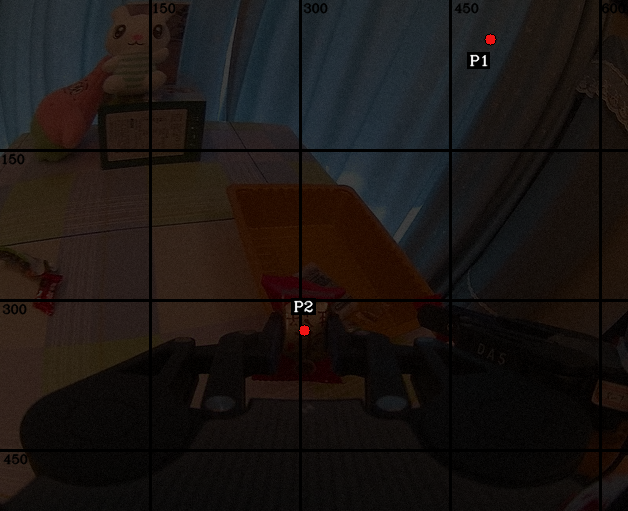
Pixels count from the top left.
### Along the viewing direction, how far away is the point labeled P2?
Roughly 5.4 inches from the viewpoint.

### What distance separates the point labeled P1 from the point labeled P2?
Estimated: 41.2 inches.

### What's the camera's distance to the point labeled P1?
24.5 inches from the camera.

